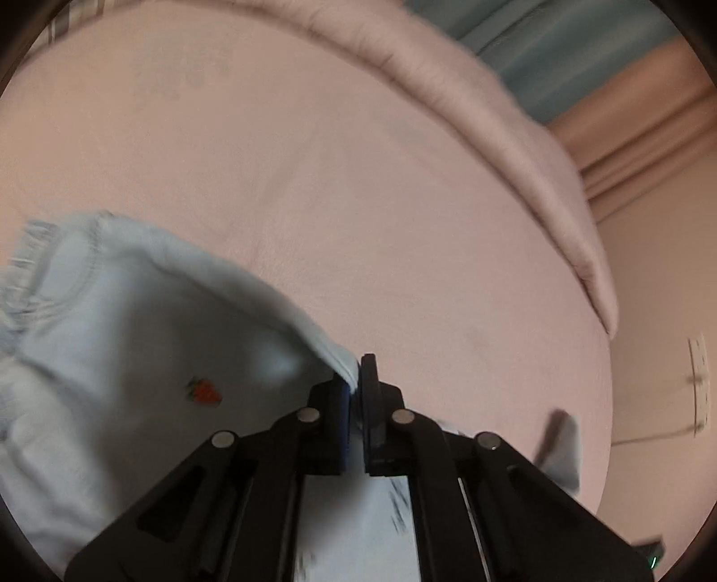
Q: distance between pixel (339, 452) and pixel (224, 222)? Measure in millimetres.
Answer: About 152 mm apart.
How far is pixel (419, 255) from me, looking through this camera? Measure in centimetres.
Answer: Close to 23.7 cm.
